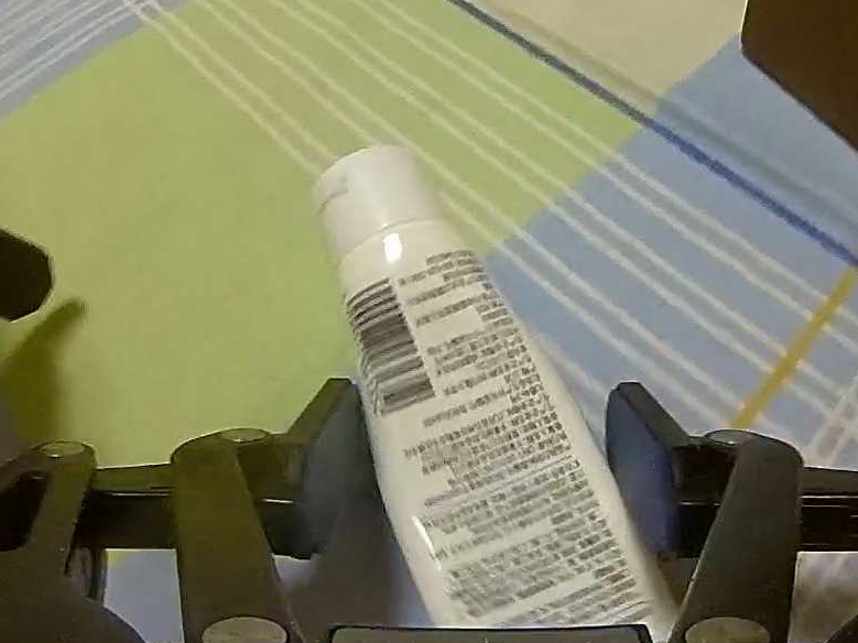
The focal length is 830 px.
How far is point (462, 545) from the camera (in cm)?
12.0
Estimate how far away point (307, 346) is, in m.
0.18
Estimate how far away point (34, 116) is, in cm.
23.0
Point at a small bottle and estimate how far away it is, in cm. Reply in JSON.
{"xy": [508, 518], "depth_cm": 12.3}
